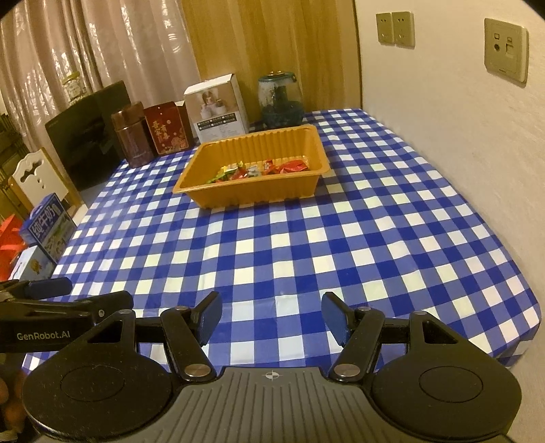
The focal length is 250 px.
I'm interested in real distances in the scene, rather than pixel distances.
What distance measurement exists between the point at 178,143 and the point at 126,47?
117.4 centimetres

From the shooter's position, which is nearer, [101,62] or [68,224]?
[68,224]

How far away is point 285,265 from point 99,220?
0.479 metres

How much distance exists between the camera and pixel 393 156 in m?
0.500

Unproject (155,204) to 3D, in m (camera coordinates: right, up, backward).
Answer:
(-0.257, 0.071, -0.520)

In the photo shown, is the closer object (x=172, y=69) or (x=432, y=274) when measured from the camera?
(x=432, y=274)

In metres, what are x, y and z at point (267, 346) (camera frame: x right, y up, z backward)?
(-0.005, -0.121, -0.262)

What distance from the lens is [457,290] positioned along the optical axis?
0.841 feet

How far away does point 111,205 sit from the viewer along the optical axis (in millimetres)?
556

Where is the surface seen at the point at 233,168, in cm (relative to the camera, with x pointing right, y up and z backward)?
(-8.3, 14.7, -53.7)

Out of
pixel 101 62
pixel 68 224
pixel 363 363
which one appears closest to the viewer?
pixel 363 363

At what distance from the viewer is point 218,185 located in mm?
404

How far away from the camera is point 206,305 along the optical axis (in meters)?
0.106

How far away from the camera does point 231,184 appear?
400 mm

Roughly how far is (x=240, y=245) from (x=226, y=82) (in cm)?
43.6

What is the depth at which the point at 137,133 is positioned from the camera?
63.4cm

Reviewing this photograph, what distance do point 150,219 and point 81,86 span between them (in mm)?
836

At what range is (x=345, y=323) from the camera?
9.3 centimetres

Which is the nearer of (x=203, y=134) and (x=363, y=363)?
(x=363, y=363)

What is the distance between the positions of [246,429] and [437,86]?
1.836 ft

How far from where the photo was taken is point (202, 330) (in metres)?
0.094

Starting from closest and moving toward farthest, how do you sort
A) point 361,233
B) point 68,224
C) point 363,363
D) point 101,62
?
point 363,363
point 361,233
point 68,224
point 101,62

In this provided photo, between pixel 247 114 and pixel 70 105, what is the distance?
0.771m
